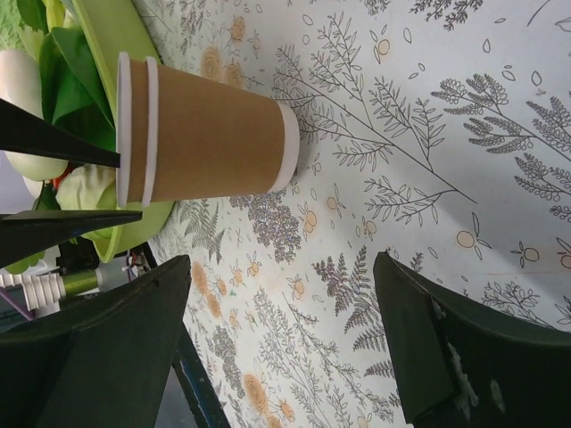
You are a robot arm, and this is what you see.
From the look of it, the surface at (262, 257) is 12.2 in from the camera.
The surface at (65, 252) has a depth from the camera of 20.6 in.
Measured from the camera, the surface at (169, 284) is 4.8 in away.
The surface at (500, 296) is farther from the camera than the surface at (138, 282) by 2.0 in.
Looking at the surface at (484, 64) and the surface at (475, 323), the one further back is the surface at (484, 64).
